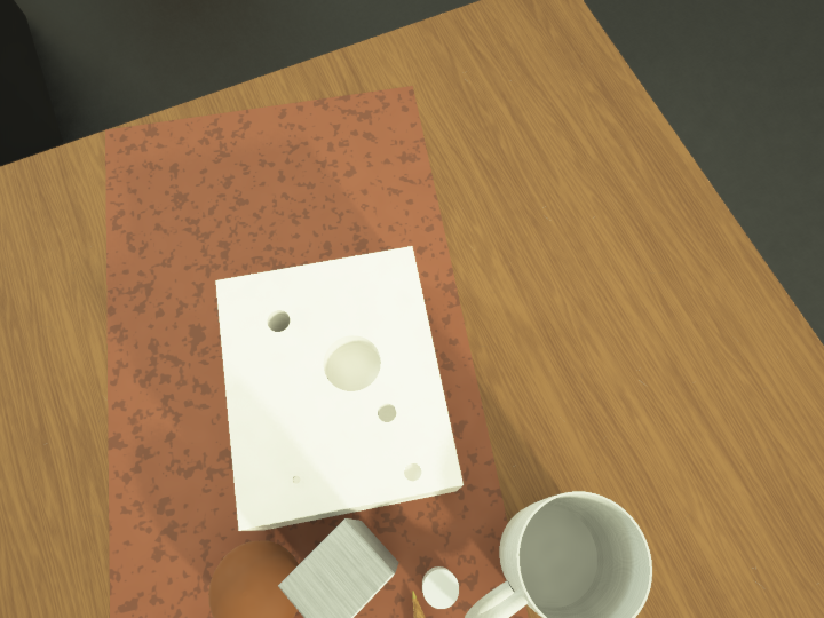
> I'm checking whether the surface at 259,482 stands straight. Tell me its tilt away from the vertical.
roughly 90°
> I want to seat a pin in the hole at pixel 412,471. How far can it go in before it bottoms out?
roughly 4 mm
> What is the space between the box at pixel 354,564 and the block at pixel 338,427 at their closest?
roughly 8 mm
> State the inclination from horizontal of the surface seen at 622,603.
roughly 89°
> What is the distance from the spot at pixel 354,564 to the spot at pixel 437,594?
roughly 115 mm
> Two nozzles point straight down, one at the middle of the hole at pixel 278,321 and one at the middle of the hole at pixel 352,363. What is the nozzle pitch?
roughly 67 mm
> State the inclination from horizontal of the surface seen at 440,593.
roughly 0°
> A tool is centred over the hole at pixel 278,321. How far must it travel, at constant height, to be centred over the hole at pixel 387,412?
roughly 110 mm
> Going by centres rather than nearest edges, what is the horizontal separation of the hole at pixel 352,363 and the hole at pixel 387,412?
roughly 46 mm
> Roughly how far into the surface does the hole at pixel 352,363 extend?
roughly 18 mm
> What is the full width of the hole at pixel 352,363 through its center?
roughly 43 mm
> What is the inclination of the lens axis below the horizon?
roughly 70°
